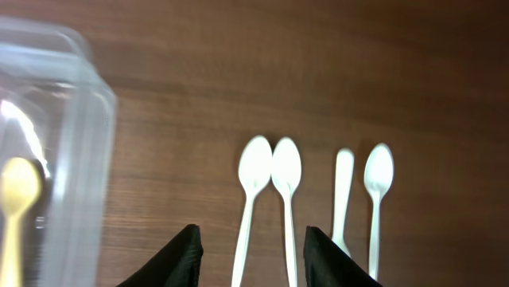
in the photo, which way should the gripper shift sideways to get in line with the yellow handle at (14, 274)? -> left
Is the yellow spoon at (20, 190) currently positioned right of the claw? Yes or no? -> no
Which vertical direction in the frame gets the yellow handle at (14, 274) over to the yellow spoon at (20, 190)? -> up
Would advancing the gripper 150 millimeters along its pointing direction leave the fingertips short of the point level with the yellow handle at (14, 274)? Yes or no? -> no
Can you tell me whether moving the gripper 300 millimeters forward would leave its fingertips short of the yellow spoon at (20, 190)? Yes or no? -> no
